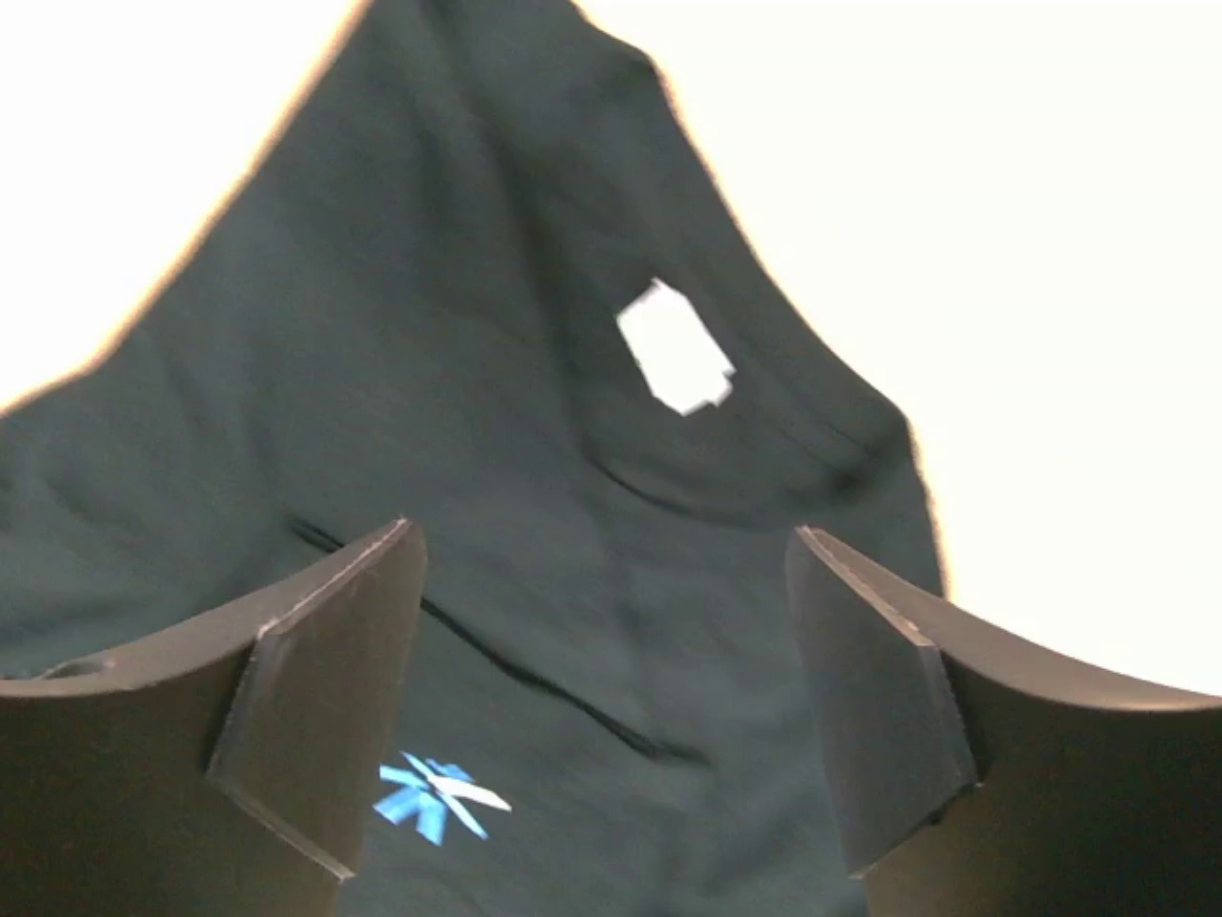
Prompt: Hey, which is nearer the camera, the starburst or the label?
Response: The label.

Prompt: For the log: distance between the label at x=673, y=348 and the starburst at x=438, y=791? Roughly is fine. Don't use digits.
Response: Twenty centimetres.

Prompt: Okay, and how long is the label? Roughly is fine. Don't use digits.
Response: Four centimetres.

